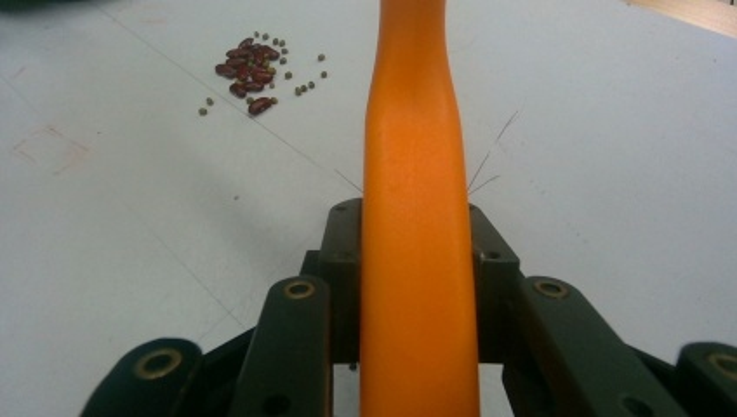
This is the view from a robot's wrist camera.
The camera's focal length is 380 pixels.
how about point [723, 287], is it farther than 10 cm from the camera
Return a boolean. True
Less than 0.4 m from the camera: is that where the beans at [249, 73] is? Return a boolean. True
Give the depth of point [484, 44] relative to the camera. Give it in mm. About 293 mm.
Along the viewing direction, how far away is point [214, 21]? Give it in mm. About 309 mm.
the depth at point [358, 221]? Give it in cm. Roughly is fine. About 9 cm.
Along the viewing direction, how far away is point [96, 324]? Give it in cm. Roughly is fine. About 18 cm.
